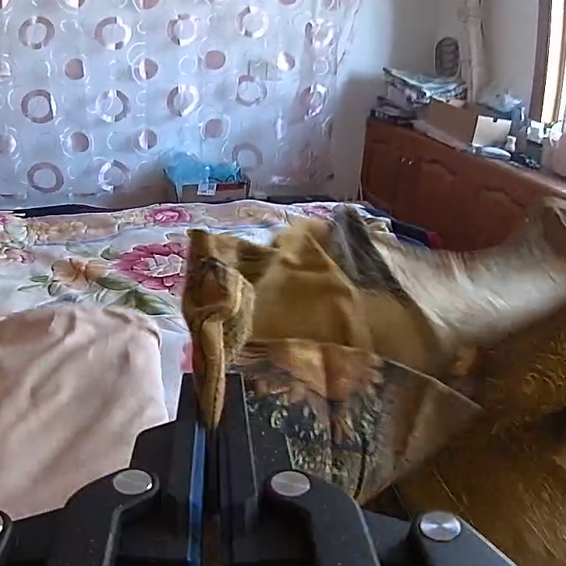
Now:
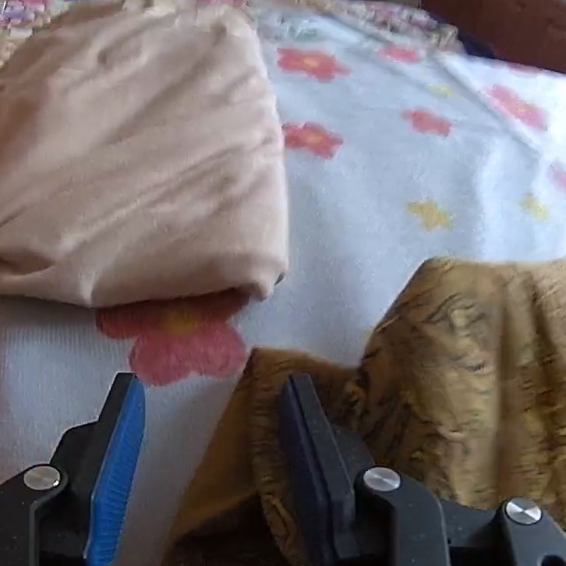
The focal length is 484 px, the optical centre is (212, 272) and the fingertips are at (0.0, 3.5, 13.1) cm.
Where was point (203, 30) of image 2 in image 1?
[111, 361]
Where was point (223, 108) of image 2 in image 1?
[121, 445]
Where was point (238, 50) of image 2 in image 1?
[137, 380]
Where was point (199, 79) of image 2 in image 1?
[105, 417]
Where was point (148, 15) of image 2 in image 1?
[69, 342]
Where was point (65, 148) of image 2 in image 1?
[12, 486]
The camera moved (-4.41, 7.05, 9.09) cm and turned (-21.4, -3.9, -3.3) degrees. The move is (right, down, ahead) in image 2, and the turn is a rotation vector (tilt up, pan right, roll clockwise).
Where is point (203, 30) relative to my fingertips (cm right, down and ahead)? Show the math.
Match in image 1: (111, 361)
Lens distortion: too large to triangulate
Depth ~ 25.5 cm
Right of the camera ~ -0.6 cm
Down from the camera ~ -14.0 cm
From the fingertips = (right, down, depth) - fingertips = (-0.6, -14.0, 25.5) - (0.0, 3.5, 13.1) = (-0.6, -17.5, 12.4) cm
Would closing now pinch that exact spot? no
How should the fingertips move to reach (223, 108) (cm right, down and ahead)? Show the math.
Match in image 1: (121, 445)
Lens distortion: too large to triangulate
Depth ~ 21.5 cm
Right of the camera ~ 0.5 cm
Down from the camera ~ -7.6 cm
From the fingertips = (right, down, depth) - fingertips = (0.5, -7.6, 21.5) - (0.0, 3.5, 13.1) = (0.5, -11.1, 8.4) cm
Would closing now pinch that exact spot? no
